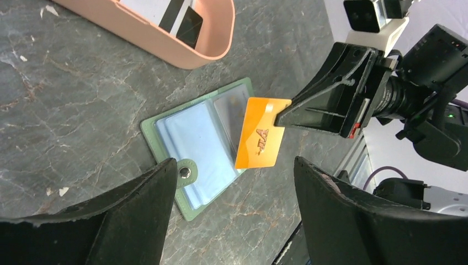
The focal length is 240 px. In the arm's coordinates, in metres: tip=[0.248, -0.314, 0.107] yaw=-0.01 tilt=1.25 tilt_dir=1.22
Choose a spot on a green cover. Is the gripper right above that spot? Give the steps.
Green cover: pixel (150, 132)
Going straight down, the gripper lands at: (158, 171)
Error right in the image ≈ -0.011 m
Error up in the image ≈ 0.035 m
Image right, in the arm's axes = (cos(yaw), sin(yaw)) = (cos(-0.01), sin(-0.01)) = (1.000, -0.010)
Image up, in the arm's axes = (-sin(yaw), cos(yaw)) = (0.010, 1.000)
Move = error right × image right + error up × image up = -0.011 × (1.000, -0.010) + 0.035 × (0.010, 1.000) = (-0.011, 0.035) m
Goal = tip + move = (0.248, -0.314) + (-0.011, 0.035) = (0.237, -0.279) m
Length of the move = √((-0.011)² + 0.035²) = 0.037 m
Lined up (within 0.02 m)? 0.037 ≥ 0.02, so no
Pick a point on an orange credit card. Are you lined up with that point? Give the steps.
Orange credit card: pixel (260, 135)
Going straight down, the gripper lands at: (158, 171)
Error right in the image ≈ 0.096 m
Error up in the image ≈ 0.042 m
Image right, in the arm's axes = (cos(yaw), sin(yaw)) = (cos(-0.01), sin(-0.01)) = (1.000, -0.010)
Image up, in the arm's axes = (-sin(yaw), cos(yaw)) = (0.010, 1.000)
Move = error right × image right + error up × image up = 0.096 × (1.000, -0.010) + 0.042 × (0.010, 1.000) = (0.096, 0.041) m
Goal = tip + move = (0.248, -0.314) + (0.096, 0.041) = (0.344, -0.273) m
Length of the move = √(0.096² + 0.041²) = 0.104 m
Lined up (within 0.02 m)? 0.104 ≥ 0.02, so no
